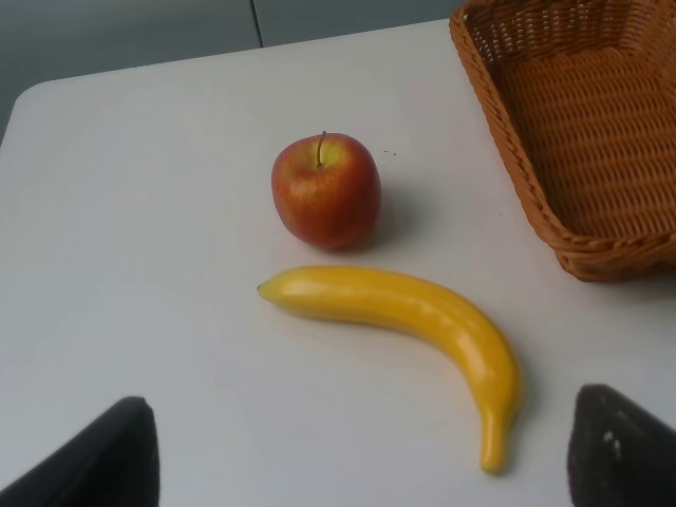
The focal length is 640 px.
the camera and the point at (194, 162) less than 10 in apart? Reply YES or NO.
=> NO
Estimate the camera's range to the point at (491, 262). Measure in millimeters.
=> 448 mm
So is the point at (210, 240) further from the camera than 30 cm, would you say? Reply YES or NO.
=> YES
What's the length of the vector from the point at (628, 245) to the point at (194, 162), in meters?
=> 0.346 m
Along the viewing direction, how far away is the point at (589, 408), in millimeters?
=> 99 mm
